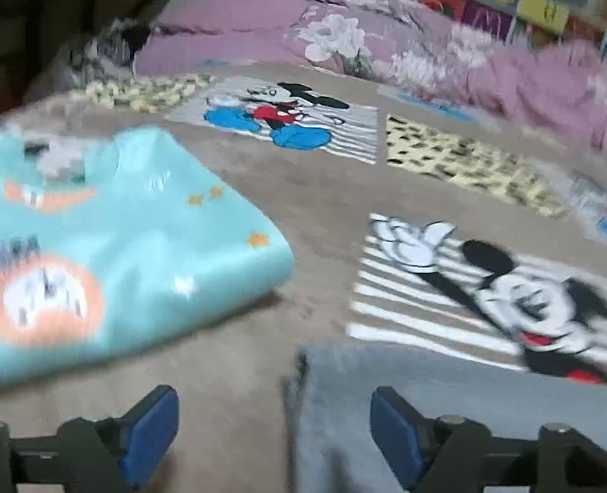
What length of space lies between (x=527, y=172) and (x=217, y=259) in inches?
26.31

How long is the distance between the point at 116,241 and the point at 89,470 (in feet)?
0.636

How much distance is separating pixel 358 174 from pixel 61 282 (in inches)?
15.76

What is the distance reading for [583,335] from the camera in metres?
0.348

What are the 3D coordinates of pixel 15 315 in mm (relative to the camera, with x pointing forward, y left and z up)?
(191, 131, -30)

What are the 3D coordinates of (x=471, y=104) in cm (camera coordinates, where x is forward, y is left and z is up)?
(119.5, -44.7, 38.1)

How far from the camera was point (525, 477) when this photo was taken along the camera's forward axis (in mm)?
84

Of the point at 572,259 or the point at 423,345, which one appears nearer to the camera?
the point at 423,345

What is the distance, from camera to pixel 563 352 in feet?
1.067

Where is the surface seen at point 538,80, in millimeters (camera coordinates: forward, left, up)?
(1248, -695, 498)

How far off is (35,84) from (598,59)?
1859 mm

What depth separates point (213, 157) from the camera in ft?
1.693

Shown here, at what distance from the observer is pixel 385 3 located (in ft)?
4.330

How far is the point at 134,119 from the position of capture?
1.961ft

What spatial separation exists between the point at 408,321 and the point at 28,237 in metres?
0.243

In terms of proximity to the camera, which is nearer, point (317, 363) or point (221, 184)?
point (317, 363)

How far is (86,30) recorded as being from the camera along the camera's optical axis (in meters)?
1.577

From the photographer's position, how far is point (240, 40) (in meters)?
1.213

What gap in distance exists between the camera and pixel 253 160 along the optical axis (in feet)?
1.728

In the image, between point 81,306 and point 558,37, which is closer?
point 81,306

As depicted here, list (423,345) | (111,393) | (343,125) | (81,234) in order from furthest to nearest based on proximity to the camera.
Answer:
1. (343,125)
2. (423,345)
3. (81,234)
4. (111,393)

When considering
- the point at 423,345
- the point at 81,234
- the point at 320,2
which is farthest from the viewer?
the point at 320,2

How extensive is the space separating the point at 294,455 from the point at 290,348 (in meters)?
0.080
